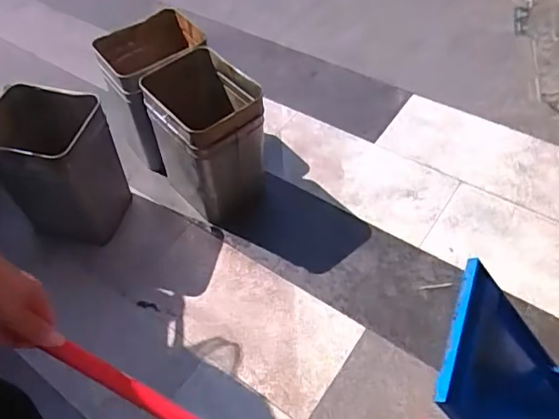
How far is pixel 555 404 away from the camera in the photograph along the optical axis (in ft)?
3.97

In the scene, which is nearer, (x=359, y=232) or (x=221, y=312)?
(x=221, y=312)

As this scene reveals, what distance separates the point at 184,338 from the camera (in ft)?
4.40

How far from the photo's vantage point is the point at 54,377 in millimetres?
1246

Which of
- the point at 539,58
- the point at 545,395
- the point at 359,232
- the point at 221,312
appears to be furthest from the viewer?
the point at 539,58

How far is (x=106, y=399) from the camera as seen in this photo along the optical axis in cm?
123.1

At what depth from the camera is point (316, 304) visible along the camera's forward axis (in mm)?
1411

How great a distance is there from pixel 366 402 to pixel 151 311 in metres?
0.60

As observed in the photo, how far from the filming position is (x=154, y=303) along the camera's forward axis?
1.42 meters

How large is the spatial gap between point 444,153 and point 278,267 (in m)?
0.65

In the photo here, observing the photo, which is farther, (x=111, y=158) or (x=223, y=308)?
(x=111, y=158)

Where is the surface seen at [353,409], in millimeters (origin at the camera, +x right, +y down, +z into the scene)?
(168, 464, 1232)

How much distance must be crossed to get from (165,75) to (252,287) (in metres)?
0.65

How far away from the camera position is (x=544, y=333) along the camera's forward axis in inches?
54.61

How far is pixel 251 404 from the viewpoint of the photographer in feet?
4.09

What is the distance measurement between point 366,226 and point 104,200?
83.4 centimetres

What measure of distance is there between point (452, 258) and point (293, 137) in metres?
0.64

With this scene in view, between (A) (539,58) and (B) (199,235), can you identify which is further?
(A) (539,58)

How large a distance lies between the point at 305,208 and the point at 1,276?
118.4 cm

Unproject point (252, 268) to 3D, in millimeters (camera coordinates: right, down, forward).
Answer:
(-80, 167, 1464)

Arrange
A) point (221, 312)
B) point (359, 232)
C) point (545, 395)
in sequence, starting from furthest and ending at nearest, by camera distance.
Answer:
point (359, 232), point (221, 312), point (545, 395)

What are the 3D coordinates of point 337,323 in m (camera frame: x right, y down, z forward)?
(0.147, 0.298, 1.375)

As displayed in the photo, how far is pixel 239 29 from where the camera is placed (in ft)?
7.44
